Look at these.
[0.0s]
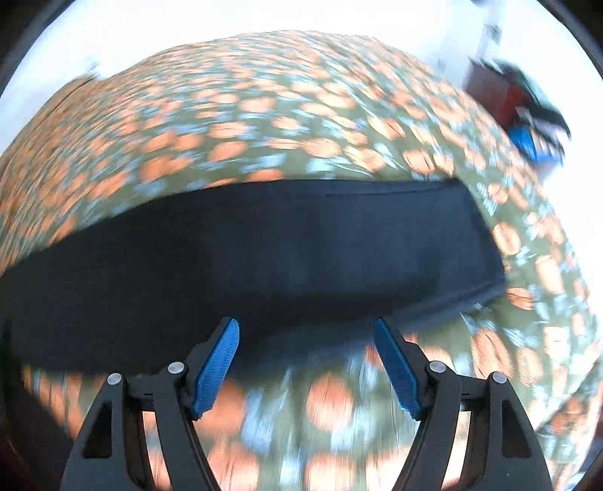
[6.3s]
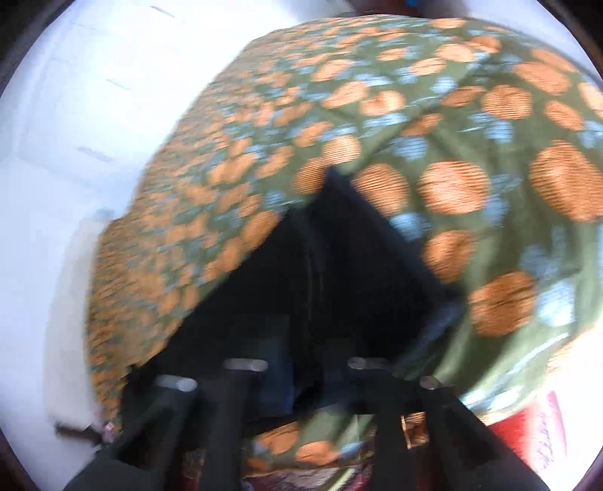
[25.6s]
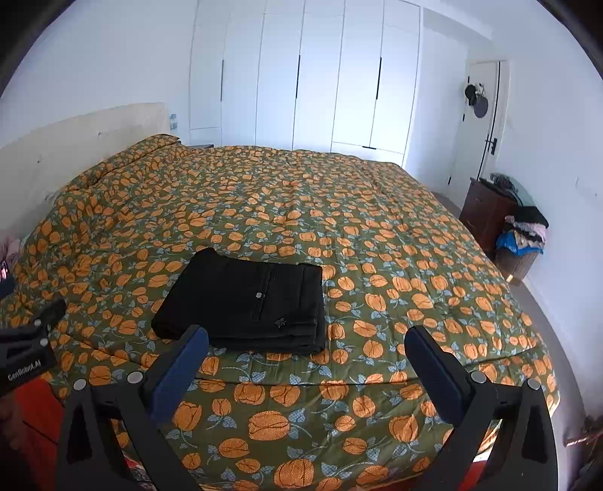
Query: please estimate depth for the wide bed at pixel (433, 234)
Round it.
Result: The distance between the lens and the wide bed at pixel (433, 234) is 28 inches.
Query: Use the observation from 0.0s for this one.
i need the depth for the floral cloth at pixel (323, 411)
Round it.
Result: The depth at the floral cloth at pixel (323, 411) is 5 inches.
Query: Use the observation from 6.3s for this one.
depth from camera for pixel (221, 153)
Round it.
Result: The distance between the lens and pixel (221, 153) is 13 inches.
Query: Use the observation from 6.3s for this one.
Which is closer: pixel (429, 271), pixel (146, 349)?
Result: The nearer to the camera, of pixel (429, 271) and pixel (146, 349), is pixel (429, 271).
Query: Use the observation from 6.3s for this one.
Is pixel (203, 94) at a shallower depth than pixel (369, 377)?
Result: No
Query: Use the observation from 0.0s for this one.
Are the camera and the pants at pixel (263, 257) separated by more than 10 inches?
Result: No
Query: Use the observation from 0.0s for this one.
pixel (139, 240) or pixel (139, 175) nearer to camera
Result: The nearer to the camera, of pixel (139, 240) and pixel (139, 175), is pixel (139, 240).
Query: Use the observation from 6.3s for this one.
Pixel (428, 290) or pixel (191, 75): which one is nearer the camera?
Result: Comparing how far pixel (428, 290) and pixel (191, 75) are from the camera, the nearer is pixel (428, 290).
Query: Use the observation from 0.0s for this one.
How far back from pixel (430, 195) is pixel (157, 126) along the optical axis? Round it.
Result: Relative to the camera, pixel (157, 126) is deeper than pixel (430, 195) by 3 inches.
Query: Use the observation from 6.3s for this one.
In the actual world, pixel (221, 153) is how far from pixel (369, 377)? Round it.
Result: The actual distance between pixel (221, 153) and pixel (369, 377) is close to 15 inches.
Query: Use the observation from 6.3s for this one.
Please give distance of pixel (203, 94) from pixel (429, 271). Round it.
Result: From pixel (203, 94) to pixel (429, 271) it is 52 inches.
